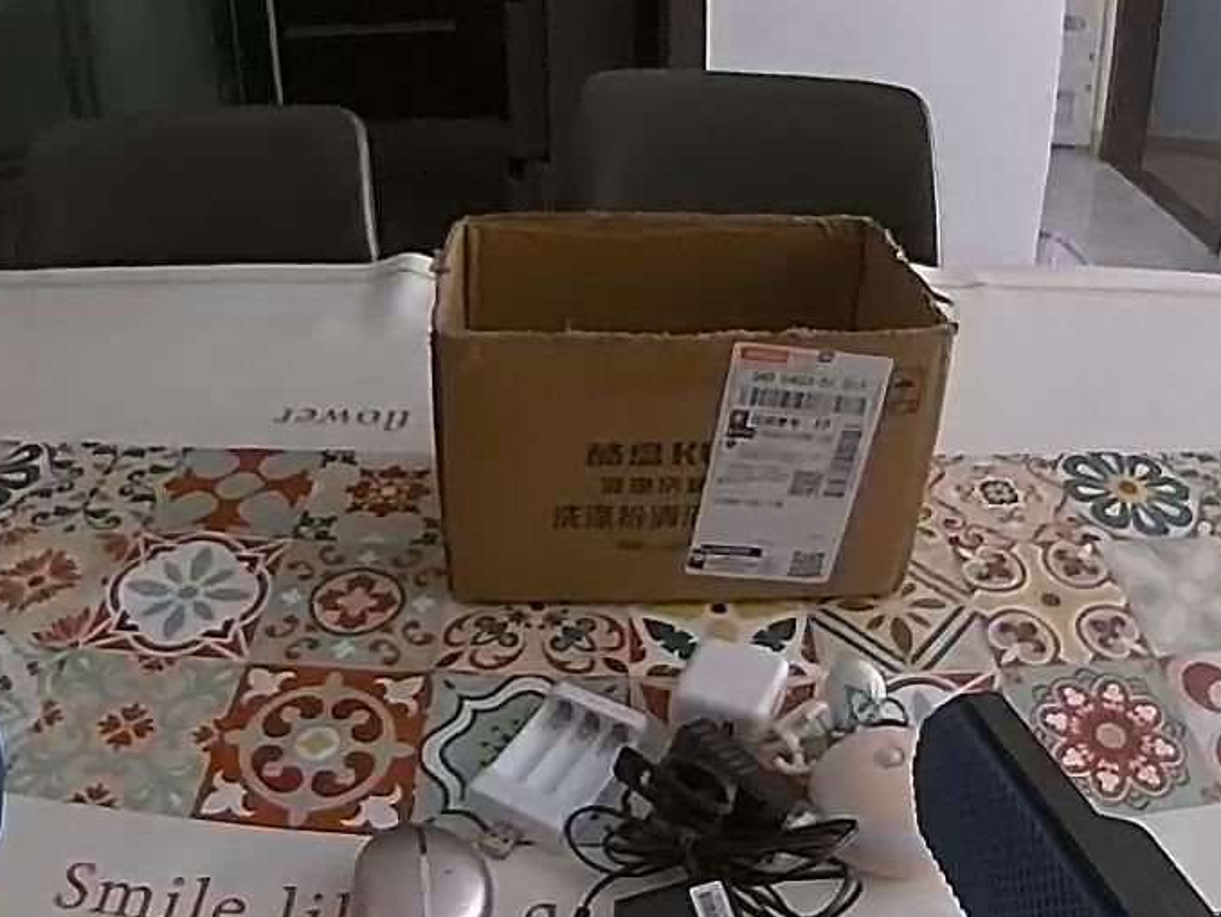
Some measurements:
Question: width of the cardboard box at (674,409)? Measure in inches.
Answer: I'd put it at 9 in.

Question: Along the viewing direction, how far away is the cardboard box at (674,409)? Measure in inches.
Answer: Roughly 19 in from the viewpoint.

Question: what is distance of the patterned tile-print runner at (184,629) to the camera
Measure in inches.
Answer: About 22 in from the camera.

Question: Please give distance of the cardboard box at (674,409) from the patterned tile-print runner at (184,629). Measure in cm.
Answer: roughly 27 cm

